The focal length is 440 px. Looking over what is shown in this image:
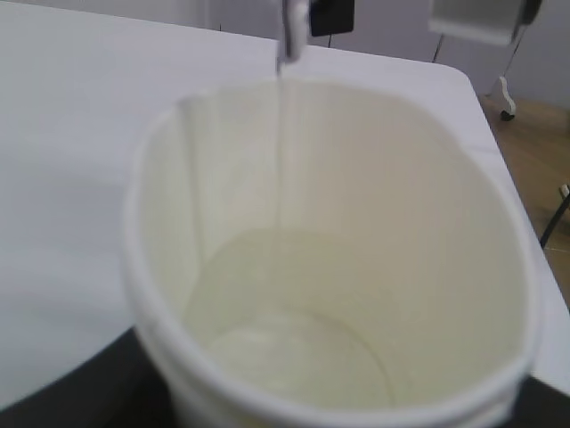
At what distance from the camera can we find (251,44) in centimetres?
47.4

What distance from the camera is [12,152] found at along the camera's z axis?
0.29 m

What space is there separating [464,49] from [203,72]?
155.3cm

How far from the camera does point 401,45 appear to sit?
1.61 meters

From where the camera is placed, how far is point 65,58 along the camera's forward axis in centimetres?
40.1

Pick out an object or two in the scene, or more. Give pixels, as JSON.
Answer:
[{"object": "cup", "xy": [338, 267]}, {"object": "stream", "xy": [282, 133]}]

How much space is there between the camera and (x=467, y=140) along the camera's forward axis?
35.9 cm

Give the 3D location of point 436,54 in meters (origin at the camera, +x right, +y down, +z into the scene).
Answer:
(0.533, -0.507, 1.549)

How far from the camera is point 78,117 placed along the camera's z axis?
333mm

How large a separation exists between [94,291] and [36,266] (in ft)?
0.12

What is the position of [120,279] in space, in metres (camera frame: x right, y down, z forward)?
(-0.085, 0.041, 0.227)

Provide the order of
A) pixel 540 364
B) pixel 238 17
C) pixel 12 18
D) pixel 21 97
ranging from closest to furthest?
pixel 540 364 → pixel 21 97 → pixel 12 18 → pixel 238 17

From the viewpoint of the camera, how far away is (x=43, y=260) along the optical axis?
23.1cm

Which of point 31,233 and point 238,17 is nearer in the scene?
point 31,233

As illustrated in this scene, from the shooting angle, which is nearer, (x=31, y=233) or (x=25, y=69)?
(x=31, y=233)

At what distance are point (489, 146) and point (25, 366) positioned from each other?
0.34 metres

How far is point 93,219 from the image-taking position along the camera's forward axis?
0.840ft

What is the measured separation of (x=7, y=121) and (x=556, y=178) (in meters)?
1.63
